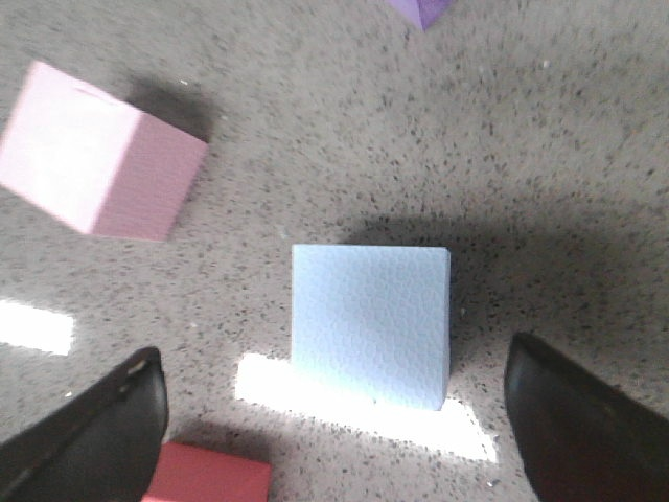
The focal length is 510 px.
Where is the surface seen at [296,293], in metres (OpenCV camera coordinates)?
(-0.014, 0.021, 0.198)

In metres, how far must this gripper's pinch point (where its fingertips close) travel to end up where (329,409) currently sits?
0.148

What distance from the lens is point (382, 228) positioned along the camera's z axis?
0.835ft

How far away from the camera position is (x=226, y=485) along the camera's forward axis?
0.752ft

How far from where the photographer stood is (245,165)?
0.906 feet

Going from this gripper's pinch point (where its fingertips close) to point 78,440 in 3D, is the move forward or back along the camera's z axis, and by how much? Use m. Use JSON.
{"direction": "back", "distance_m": 0.037}

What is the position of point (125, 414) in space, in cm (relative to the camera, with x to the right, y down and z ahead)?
(-3.8, 3.2, 9.5)

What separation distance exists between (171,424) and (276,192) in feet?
0.442

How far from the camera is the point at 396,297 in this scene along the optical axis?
0.617ft

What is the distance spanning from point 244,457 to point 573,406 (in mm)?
212

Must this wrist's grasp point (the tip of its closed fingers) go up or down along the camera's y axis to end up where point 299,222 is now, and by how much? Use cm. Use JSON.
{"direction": "up", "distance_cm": 4.1}

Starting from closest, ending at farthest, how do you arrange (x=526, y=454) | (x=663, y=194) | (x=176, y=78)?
1. (x=526, y=454)
2. (x=663, y=194)
3. (x=176, y=78)

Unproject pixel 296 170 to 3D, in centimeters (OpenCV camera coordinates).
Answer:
(-1.8, -3.5, 26.9)

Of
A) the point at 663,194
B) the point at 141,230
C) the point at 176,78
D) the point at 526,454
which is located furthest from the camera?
the point at 176,78

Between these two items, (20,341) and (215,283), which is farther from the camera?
(20,341)

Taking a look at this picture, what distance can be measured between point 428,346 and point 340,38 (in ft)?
0.546

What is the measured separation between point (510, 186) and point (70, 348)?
25.5 cm

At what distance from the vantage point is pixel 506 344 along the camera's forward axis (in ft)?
0.777

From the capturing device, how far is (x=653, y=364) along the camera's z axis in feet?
0.727

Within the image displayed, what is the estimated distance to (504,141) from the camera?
243 mm

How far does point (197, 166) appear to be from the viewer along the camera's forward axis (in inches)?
11.00

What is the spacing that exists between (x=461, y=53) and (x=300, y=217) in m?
0.112

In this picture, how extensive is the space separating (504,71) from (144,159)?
17.3 centimetres

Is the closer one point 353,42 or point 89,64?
point 353,42

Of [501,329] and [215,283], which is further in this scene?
[215,283]

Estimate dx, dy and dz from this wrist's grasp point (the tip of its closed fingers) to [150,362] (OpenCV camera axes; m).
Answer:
(-0.040, -0.007, -0.011)

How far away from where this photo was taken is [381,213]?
255 millimetres
